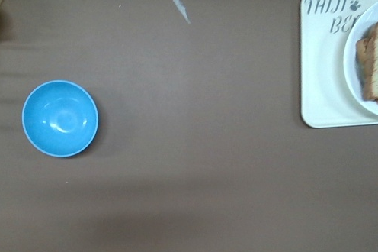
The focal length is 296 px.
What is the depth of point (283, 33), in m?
0.560
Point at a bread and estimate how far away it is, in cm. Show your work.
Position in the image: (376, 68)
Edges: (371, 28), (371, 99)
Size in pixels = 99 − 28 = 71 px
Real size ≈ 12.9 cm
Depth = focal length × real size / size in pixels = 296 × 12.9 / 71 = 53.8 cm
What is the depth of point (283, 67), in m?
0.567
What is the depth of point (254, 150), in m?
0.584
